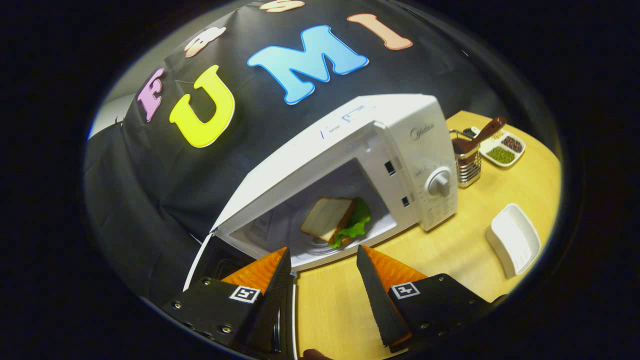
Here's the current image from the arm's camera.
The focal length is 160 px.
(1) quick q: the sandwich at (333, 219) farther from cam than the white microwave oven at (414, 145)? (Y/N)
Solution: Y
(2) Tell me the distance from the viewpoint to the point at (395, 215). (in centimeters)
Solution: Relative to the camera, the point at (395, 215) sits at a depth of 24cm.
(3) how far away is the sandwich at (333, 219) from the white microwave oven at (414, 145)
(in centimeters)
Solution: A straight line from the white microwave oven at (414, 145) to the sandwich at (333, 219) would be 23cm long.
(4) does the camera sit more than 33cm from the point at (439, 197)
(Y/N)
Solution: N
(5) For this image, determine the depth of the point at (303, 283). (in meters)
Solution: The distance between the lens and the point at (303, 283) is 0.33m.
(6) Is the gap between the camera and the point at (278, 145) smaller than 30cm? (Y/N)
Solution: N
